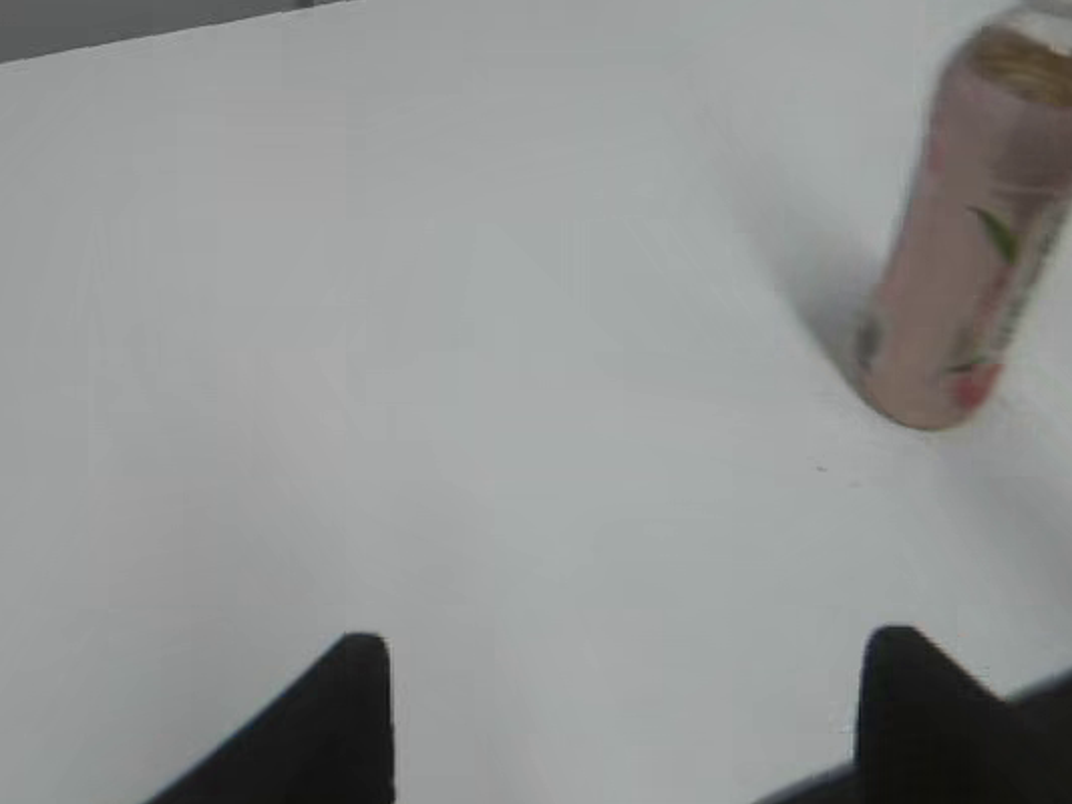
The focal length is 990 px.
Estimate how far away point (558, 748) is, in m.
0.347
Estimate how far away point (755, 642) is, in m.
0.375
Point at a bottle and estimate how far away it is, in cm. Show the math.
Position in the image: (1020, 121)
Edges: (919, 164), (1066, 212)
Span in the image = sqrt((1066 - 919)^2 + (212 - 164)^2) = 155 px
Physical span ≈ 5.2 cm
Distance from the camera = focal length * physical span / span in the image = 990 * 5.2 / 155 = 33.2 cm
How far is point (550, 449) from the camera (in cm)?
42.9
